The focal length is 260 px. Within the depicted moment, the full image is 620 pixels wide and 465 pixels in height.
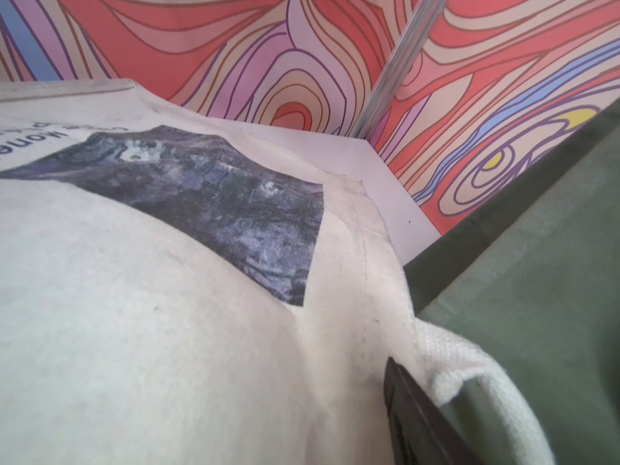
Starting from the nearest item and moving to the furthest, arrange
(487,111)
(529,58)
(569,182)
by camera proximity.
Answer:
(569,182), (529,58), (487,111)

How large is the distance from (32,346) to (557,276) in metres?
0.197

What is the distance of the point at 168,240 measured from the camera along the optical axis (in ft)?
0.378

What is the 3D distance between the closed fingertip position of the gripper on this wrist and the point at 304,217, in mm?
104

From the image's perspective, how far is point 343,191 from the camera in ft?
0.781

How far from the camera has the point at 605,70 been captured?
12.97 inches

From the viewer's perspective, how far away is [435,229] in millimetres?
479

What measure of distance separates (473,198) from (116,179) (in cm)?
51.7

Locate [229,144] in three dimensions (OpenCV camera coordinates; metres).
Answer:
(-0.072, -0.074, 0.236)

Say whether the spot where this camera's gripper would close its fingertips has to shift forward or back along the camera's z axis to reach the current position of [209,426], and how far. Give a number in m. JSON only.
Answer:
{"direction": "back", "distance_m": 0.029}

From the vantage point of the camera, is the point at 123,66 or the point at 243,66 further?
the point at 243,66

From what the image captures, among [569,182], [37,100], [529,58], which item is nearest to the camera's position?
[569,182]

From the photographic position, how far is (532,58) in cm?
38.6

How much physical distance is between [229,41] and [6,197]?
40.5cm

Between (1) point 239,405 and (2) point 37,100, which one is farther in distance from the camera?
(2) point 37,100

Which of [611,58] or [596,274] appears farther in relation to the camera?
[611,58]

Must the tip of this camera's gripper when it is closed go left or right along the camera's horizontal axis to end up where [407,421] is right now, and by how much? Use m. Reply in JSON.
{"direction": "right", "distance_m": 0.026}

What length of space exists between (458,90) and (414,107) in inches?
3.54

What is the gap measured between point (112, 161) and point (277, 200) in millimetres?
105

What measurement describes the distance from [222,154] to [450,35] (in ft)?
1.675

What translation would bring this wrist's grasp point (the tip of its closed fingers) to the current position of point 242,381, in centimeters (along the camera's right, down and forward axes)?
(-2.8, 0.2, 0.3)

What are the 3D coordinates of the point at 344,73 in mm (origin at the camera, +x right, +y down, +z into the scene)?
(71, -303, 528)

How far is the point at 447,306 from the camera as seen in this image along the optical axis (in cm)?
14.9

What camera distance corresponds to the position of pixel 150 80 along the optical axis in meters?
0.407

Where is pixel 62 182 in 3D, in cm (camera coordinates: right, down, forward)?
(-11.8, -2.2, 12.7)

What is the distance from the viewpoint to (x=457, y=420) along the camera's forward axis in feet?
0.444

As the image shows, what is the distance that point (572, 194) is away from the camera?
0.107 m
